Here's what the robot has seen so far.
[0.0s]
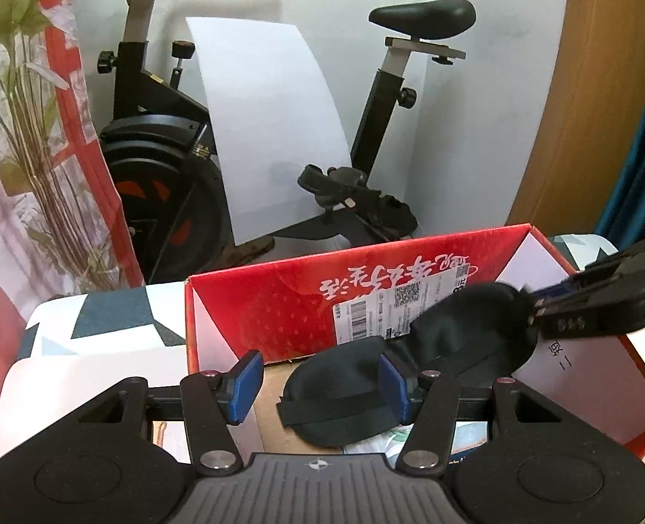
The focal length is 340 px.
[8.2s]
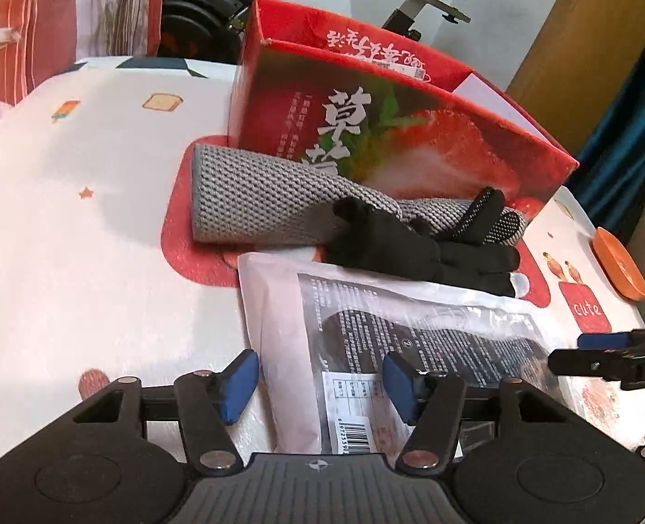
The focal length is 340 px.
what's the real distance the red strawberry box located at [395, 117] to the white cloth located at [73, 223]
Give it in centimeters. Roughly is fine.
23
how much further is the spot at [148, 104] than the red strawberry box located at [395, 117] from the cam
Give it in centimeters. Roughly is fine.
11
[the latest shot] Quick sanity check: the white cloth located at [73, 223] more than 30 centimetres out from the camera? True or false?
false
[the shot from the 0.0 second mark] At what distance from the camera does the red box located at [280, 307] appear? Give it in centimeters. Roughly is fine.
25
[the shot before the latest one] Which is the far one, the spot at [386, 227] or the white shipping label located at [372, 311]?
spot at [386, 227]
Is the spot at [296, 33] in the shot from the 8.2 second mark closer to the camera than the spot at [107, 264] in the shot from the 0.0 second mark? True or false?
true
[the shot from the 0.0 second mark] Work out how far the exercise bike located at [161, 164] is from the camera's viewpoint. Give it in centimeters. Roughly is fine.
70
